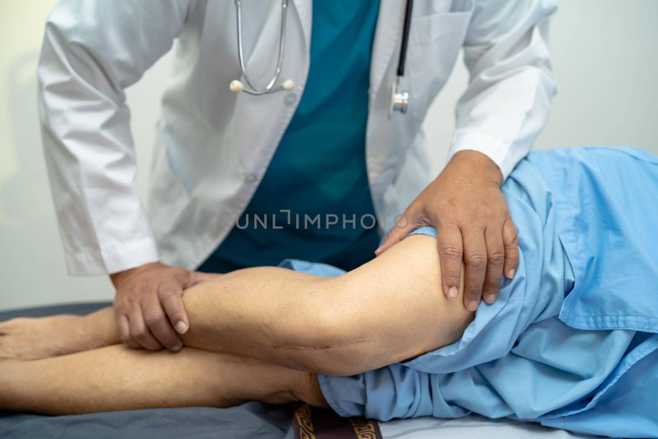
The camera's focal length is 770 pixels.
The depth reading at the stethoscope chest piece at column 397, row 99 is 91.8 cm.
